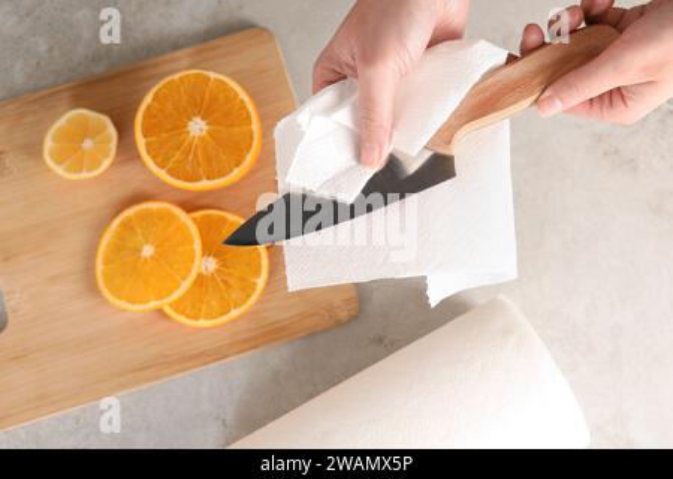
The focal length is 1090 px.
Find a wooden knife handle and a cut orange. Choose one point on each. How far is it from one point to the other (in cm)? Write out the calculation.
Wooden knife handle: pixel (519, 84), depth ≈ 62.8 cm
Cut orange: pixel (198, 130), depth ≈ 77.2 cm
Offset in the image plane ≈ 20.4 cm
Depth offset = 77.2 − 62.8 = 14.4 cm
Total distance = √(offset in the image plane² + depth offset²) = √(20.4² + 14.4²) = 25.0 cm
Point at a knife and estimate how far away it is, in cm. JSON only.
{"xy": [443, 142], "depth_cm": 63.5}
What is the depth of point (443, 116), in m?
0.61
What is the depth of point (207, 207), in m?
0.79
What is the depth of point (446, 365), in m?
0.71
